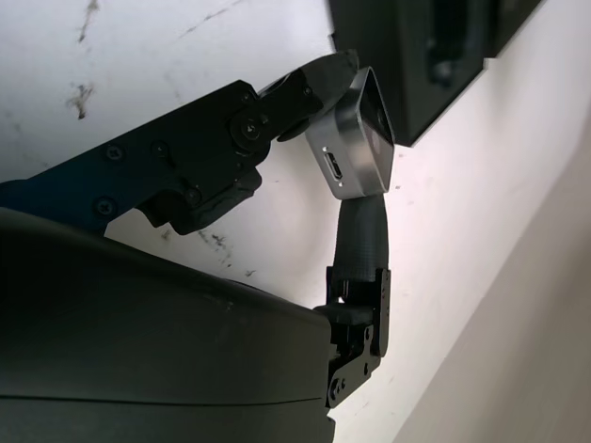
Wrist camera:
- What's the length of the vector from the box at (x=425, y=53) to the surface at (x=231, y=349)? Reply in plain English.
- They're about 163 mm apart.
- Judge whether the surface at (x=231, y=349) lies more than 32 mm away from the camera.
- yep
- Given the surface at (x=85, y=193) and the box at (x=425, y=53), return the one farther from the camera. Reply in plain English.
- The box at (x=425, y=53), by depth.
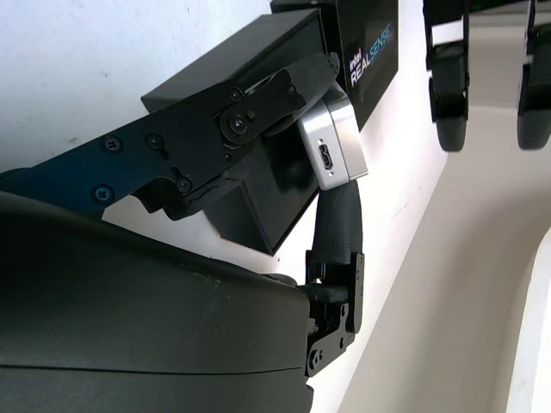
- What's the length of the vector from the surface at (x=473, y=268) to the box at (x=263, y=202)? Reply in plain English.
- They're about 696 mm apart.
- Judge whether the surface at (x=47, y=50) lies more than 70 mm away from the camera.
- yep
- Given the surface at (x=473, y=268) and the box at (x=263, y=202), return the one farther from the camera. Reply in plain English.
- The surface at (x=473, y=268), by depth.
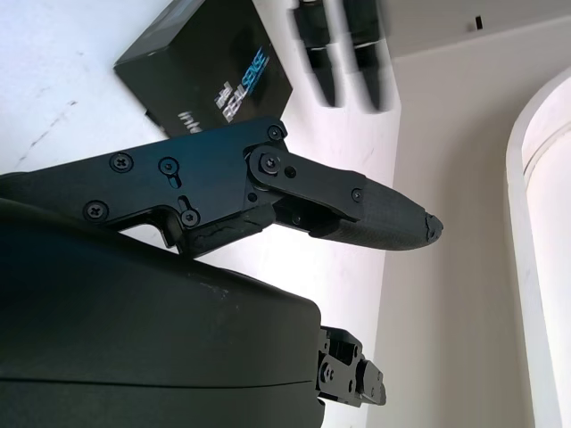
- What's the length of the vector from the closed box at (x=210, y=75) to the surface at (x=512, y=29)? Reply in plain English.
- They're about 1076 mm apart.
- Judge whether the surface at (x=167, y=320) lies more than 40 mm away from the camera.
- yep
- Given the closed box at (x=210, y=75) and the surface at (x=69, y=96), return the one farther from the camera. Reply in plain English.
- The closed box at (x=210, y=75), by depth.
